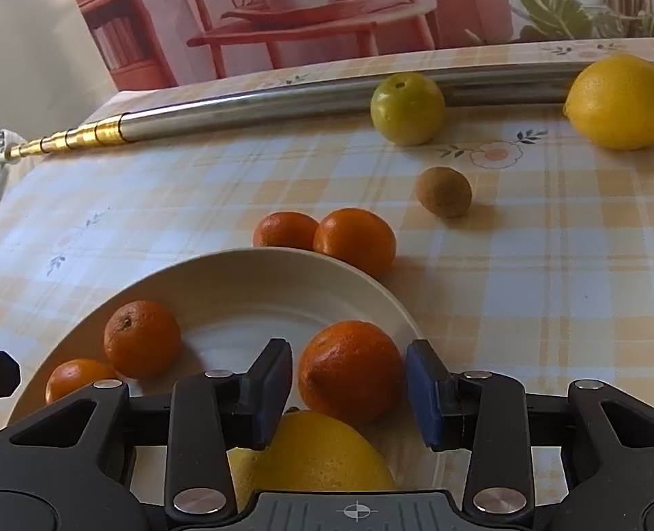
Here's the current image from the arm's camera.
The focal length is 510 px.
Identify the one closer to the camera: the spot at column 26, row 160 or the spot at column 451, row 128. Answer: I'd say the spot at column 451, row 128.
Find the distance between the spot at column 286, row 260 and the camera. [inches] Answer: Around 9.1 inches.
closest to cam between the spot at column 24, row 255 and the spot at column 474, row 112? Answer: The spot at column 474, row 112 is in front.
please estimate depth for the spot at column 255, row 114
[inches] Answer: About 15.6 inches from the camera.
What's the length of the vector from the spot at column 24, row 255 to the spot at column 26, row 160 in inches? Answer: My estimate is 10.0 inches.
